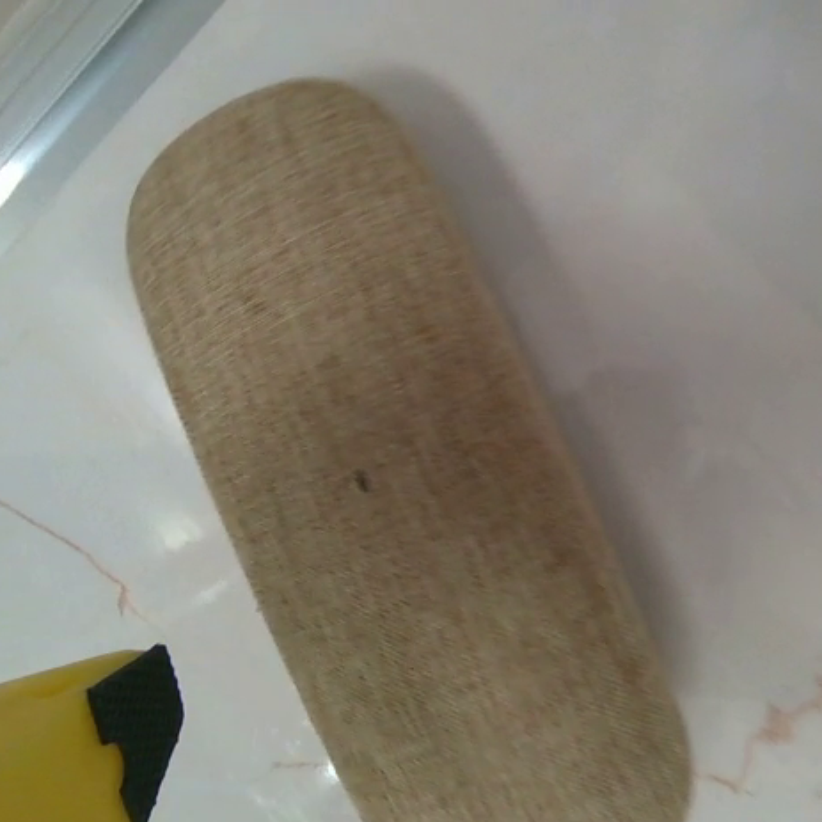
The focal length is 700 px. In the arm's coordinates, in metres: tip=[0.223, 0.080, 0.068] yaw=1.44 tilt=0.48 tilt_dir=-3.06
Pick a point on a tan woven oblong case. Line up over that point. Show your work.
Tan woven oblong case: at (400, 480)
Going straight down, the gripper lands at: (532, 639)
Error right in the image ≈ -0.022 m
Error up in the image ≈ 0.026 m
Image right, in the arm's axes = (cos(yaw), sin(yaw)) = (cos(1.44), sin(1.44)) = (0.130, 0.991)
Image up, in the arm's axes = (-sin(yaw), cos(yaw)) = (-0.991, 0.130)
Move = error right · image right + error up · image up = -0.022 · (0.130, 0.991) + 0.026 · (-0.991, 0.130) = (-0.029, -0.018) m
Target = tip + move = (0.223, 0.080) + (-0.029, -0.018) = (0.194, 0.062) m
Length of the move = √((-0.029)² + (-0.018)²) = 0.034 m
Already lined up (within 0.02 m)? 0.034 ≥ 0.02, so no
